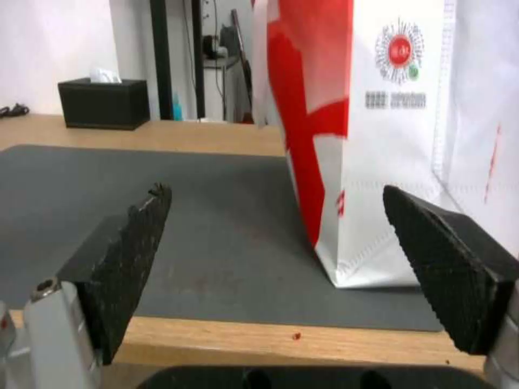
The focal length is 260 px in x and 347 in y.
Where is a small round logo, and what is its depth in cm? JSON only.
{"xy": [399, 49], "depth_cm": 25.1}
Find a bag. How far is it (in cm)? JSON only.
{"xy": [395, 92], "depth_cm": 25.8}
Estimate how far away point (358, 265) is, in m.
0.31
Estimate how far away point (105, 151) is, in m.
0.62
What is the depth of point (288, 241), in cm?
37.4
